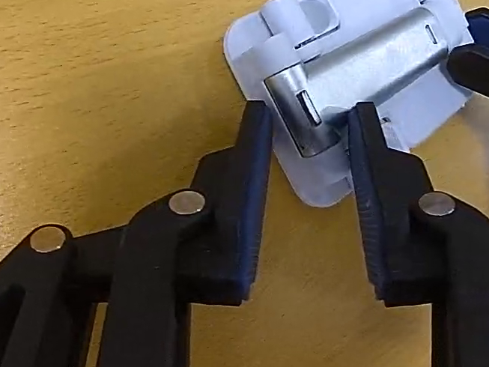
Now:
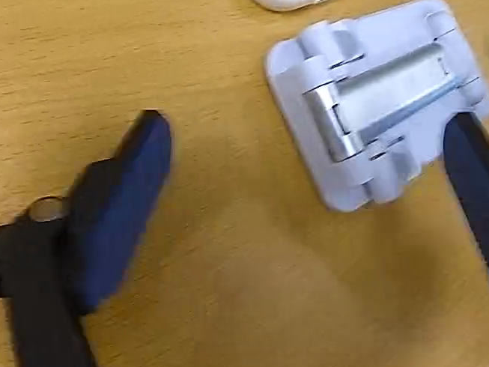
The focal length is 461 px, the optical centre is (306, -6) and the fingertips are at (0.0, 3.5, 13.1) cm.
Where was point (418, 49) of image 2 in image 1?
[401, 16]
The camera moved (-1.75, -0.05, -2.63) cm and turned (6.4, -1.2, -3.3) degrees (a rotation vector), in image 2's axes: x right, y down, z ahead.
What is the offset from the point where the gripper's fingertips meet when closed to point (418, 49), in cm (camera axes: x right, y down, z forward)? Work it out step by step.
In image 1: (401, 16)
Lens distortion: too large to triangulate
Depth by eye ≈ 18.2 cm
Right of the camera = (x − centre x) × depth ÷ focal length = (418 − 306) × 18.2 ÷ 461 = 4.4 cm
Down from the camera = (y − centre y) × depth ÷ focal length = (49 − (-6)) × 18.2 ÷ 461 = 2.2 cm
Offset = (right, down, depth) − fingertips = (4.4, 2.2, 18.2) − (0.0, 3.5, 13.1) = (4.4, -1.3, 5.1) cm
Between the fingers? no
